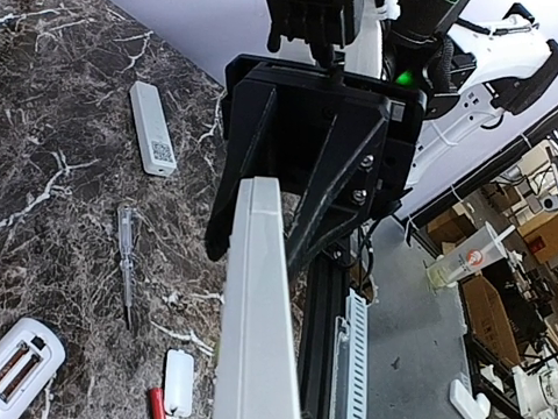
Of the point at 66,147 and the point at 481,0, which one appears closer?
the point at 66,147

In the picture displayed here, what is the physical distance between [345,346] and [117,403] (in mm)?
326

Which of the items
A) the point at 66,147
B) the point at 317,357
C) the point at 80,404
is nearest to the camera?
the point at 80,404

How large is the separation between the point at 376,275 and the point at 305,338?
0.26 metres

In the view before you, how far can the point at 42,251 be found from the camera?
0.30 metres

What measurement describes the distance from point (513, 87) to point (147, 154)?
18.07 inches

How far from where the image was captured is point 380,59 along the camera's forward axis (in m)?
0.23

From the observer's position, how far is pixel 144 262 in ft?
1.23

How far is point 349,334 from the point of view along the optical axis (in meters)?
0.53

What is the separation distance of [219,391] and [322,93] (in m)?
0.14

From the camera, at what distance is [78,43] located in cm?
48.5

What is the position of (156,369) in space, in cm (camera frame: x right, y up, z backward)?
(-10.5, -13.9, -31.6)

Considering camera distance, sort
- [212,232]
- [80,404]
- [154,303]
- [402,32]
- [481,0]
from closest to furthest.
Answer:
[212,232], [402,32], [80,404], [154,303], [481,0]

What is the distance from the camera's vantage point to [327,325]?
516mm

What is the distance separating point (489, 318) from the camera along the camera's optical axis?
1990mm

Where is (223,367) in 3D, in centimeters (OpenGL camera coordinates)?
(-1.0, -3.0, -7.1)

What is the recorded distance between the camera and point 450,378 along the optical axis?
68.0 cm

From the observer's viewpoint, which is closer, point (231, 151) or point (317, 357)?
point (231, 151)

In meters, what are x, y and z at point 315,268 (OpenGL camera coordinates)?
(0.053, -0.085, -0.573)

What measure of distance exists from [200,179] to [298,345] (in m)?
0.24

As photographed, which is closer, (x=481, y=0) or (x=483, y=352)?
(x=481, y=0)

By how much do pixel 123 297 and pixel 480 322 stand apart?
2.19 m

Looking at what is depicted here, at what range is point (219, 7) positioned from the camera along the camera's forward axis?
683 mm
